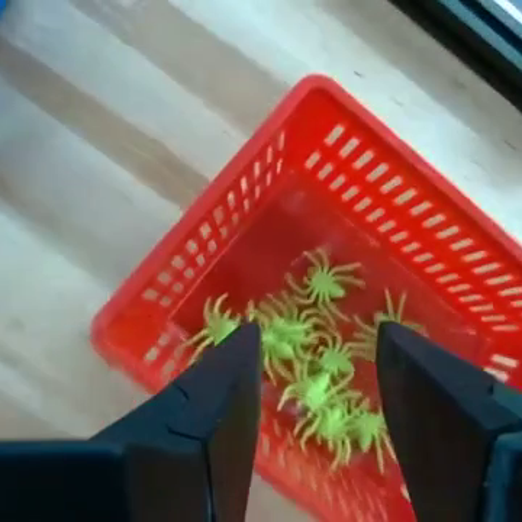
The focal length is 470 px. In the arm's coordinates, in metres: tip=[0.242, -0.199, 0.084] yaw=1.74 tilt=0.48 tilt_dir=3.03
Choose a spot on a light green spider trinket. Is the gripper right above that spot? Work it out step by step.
Light green spider trinket: pixel (325, 282)
Going straight down, the gripper lands at: (275, 327)
Gap right in the picture ≈ 0.022 m
Gap up in the picture ≈ 0.020 m
Picture right, in the arm's axes = (cos(yaw), sin(yaw)) = (cos(1.74), sin(1.74)) = (-0.168, 0.986)
Picture up, in the arm's axes = (-sin(yaw), cos(yaw)) = (-0.986, -0.168)
Move = gap right · picture right + gap up · picture up = 0.022 · (-0.168, 0.986) + 0.020 · (-0.986, -0.168) = (-0.023, 0.018) m
Target = tip + move = (0.242, -0.199) + (-0.023, 0.018) = (0.219, -0.181) m
Length of the move = √((-0.023)² + 0.018²) = 0.029 m
Lined up (within 0.02 m)? 0.029 ≥ 0.02, so no
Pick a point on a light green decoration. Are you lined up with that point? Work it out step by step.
Light green decoration: pixel (361, 345)
Going straight down, the gripper lands at: (275, 327)
Gap right in the picture ≈ 0.039 m
Gap up in the picture ≈ -0.008 m
Picture right, in the arm's axes = (cos(yaw), sin(yaw)) = (cos(1.74), sin(1.74)) = (-0.168, 0.986)
Picture up, in the arm's axes = (-sin(yaw), cos(yaw)) = (-0.986, -0.168)
Move = gap right · picture right + gap up · picture up = 0.039 · (-0.168, 0.986) + (-0.008) · (-0.986, -0.168) = (0.001, 0.040) m
Target = tip + move = (0.242, -0.199) + (0.001, 0.040) = (0.243, -0.159) m
Length of the move = √(0.001² + 0.040²) = 0.040 m
Lined up (within 0.02 m)? 0.040 ≥ 0.02, so no
